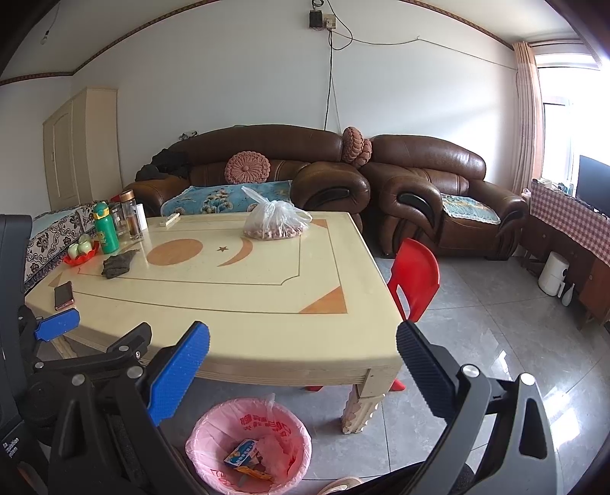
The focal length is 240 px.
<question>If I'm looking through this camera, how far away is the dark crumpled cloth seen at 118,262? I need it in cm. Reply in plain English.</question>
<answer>In this image, the depth of the dark crumpled cloth seen at 118,262 is roughly 58.5 centimeters.</answer>
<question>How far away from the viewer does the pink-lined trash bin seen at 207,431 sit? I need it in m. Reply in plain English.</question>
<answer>Measured from the camera, the pink-lined trash bin seen at 207,431 is 0.403 meters away.</answer>
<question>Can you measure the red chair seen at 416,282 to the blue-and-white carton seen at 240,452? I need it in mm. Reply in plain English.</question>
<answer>The distance separating the red chair seen at 416,282 and the blue-and-white carton seen at 240,452 is roughly 724 millimeters.</answer>
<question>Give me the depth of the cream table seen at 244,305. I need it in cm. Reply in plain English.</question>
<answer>The distance from the camera to the cream table seen at 244,305 is 49.2 centimeters.</answer>
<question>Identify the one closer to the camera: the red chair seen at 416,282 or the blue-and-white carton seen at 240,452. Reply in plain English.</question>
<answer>From the camera's viewpoint, the closer of the red chair seen at 416,282 and the blue-and-white carton seen at 240,452 is the blue-and-white carton.</answer>
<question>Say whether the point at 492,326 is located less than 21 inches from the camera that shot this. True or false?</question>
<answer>false</answer>
